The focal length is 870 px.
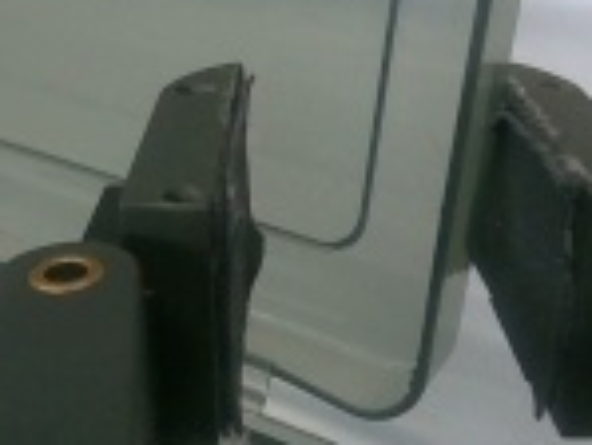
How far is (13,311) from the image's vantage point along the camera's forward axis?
0.069 m

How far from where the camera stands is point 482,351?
0.134m

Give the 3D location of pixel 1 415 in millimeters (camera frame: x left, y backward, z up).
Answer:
(20, -59, -13)

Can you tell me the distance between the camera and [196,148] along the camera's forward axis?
8.5 centimetres

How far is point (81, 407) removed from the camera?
5.9 centimetres

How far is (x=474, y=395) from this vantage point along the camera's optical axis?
13.1 centimetres

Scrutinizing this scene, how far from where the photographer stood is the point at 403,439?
0.434 feet

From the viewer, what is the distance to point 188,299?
7.6cm

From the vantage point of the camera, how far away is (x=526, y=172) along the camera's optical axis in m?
0.091

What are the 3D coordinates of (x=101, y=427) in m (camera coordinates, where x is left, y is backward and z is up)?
(0.013, -0.058, -0.013)

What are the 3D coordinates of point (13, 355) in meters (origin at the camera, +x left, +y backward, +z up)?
(0.021, -0.064, -0.010)

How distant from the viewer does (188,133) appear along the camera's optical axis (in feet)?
0.292
